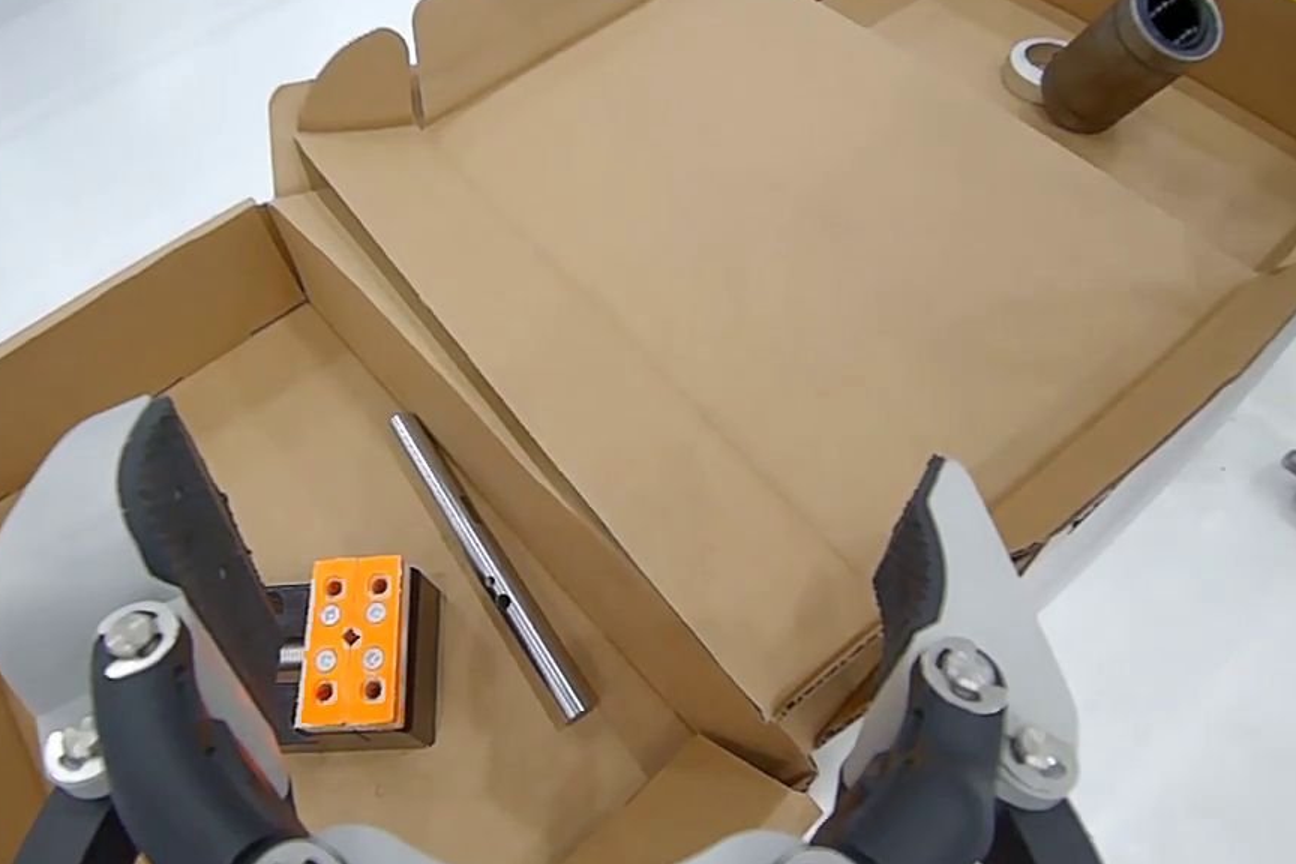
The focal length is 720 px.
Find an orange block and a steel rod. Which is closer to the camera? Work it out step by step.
Orange block: pixel (353, 644), depth ≈ 23.7 cm
Steel rod: pixel (491, 567), depth ≈ 28.6 cm
Compare the depths: 23.7 < 28.6
Answer: orange block
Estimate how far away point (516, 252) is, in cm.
30.9
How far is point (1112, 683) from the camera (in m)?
0.256
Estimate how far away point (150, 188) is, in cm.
149.6
